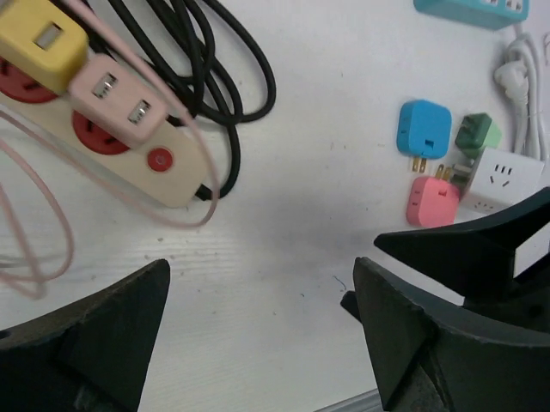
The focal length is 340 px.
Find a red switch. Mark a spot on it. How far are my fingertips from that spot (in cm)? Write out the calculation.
Where the fingertips would meet: at (262, 264), depth ≈ 14.8 cm
Red switch: at (159, 159), depth ≈ 20.7 cm
Forward = object depth − fingertip depth = 20.7 − 14.8 = 5.9 cm
Right of the fingertips ≈ -6.7 cm
Down from the fingertips ≈ -5.5 cm
Straight-line distance = √(forward² + right² + down²) = √(5.9² + (-6.7)² + (-5.5)²) = 10.5 cm
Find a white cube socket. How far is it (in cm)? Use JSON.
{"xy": [507, 176], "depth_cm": 34.9}
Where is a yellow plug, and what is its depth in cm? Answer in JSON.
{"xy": [34, 39], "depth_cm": 13.7}
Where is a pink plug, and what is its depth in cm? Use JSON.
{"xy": [116, 99], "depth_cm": 15.4}
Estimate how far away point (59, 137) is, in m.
0.189
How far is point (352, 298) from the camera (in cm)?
21.7
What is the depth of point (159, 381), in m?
0.255
